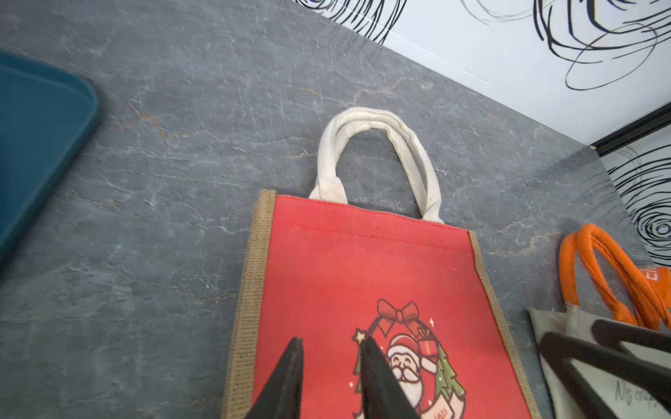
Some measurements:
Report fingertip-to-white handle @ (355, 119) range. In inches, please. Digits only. 9
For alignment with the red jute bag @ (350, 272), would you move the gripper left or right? right
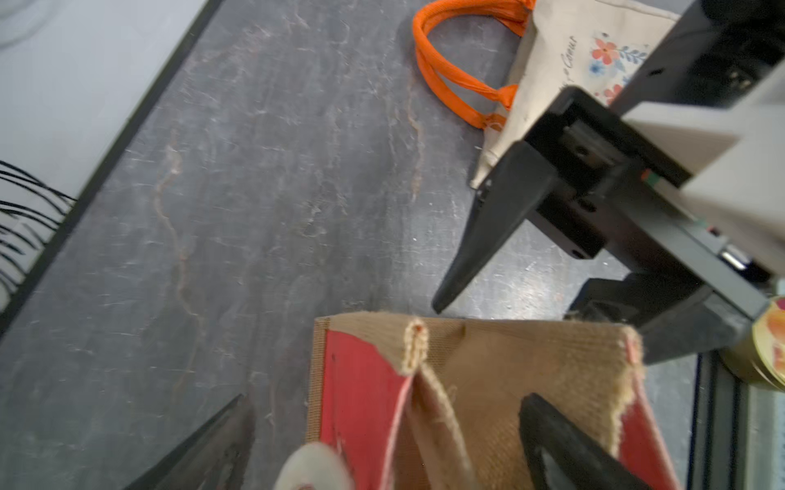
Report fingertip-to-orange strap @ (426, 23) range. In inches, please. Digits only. 17
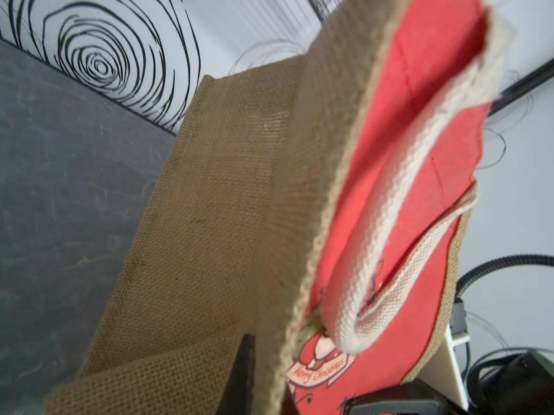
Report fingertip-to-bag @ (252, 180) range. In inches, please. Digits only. 3
